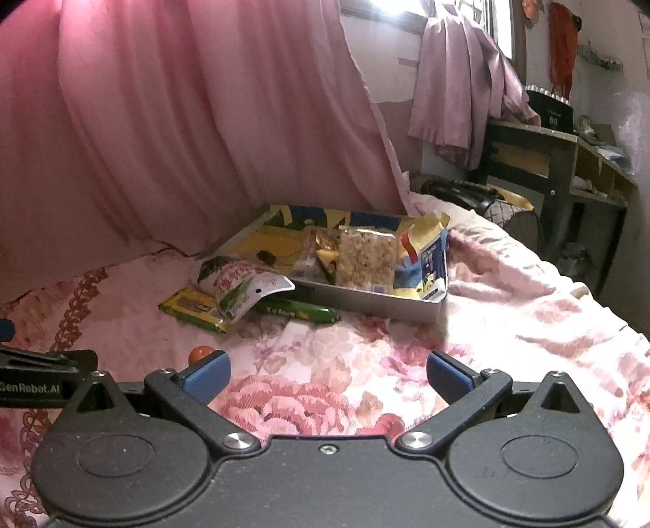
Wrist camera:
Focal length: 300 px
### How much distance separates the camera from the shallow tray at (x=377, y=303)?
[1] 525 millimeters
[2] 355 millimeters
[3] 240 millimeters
2

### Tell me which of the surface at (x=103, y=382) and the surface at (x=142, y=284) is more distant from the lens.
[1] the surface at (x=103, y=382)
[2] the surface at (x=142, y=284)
2

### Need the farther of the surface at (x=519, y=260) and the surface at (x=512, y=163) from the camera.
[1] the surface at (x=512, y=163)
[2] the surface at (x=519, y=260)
1

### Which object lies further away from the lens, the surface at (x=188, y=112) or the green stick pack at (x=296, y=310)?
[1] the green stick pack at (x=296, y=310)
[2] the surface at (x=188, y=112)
2

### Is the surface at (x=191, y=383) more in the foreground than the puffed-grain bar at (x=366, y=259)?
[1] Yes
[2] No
1

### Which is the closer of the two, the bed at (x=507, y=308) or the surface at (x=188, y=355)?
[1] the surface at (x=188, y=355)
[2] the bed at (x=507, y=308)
1

